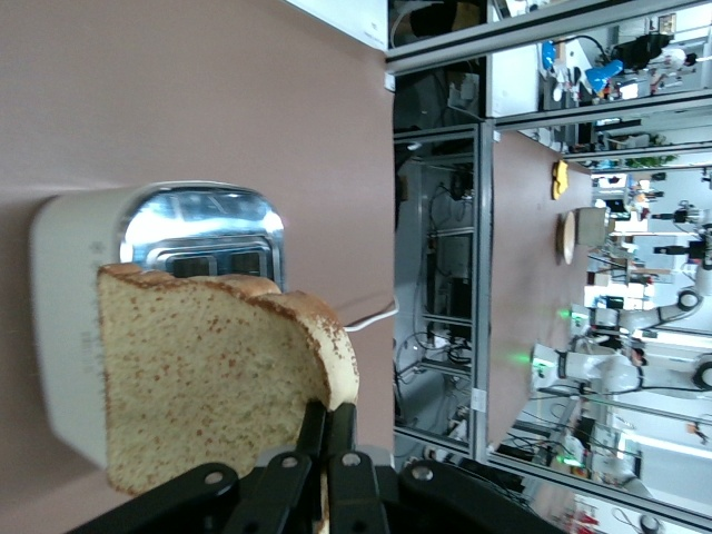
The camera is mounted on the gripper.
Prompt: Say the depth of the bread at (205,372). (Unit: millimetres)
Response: Somewhere near 181 millimetres.

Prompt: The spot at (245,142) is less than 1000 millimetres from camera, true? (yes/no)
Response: Yes.

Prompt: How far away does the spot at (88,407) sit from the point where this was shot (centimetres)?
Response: 33.1 centimetres or so.

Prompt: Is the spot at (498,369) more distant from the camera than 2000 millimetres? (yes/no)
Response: No.

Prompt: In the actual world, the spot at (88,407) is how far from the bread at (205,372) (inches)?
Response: Close to 8.6 inches.

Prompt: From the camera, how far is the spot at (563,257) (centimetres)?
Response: Close to 234.3 centimetres.

